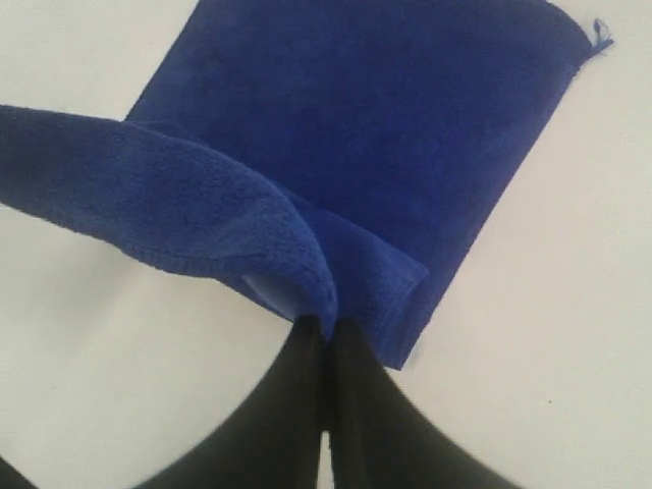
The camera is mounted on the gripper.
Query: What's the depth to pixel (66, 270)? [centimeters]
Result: 40.8
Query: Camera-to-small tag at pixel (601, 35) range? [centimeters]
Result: 39.1
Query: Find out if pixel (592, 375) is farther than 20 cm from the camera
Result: yes
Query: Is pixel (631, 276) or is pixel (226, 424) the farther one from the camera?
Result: pixel (631, 276)
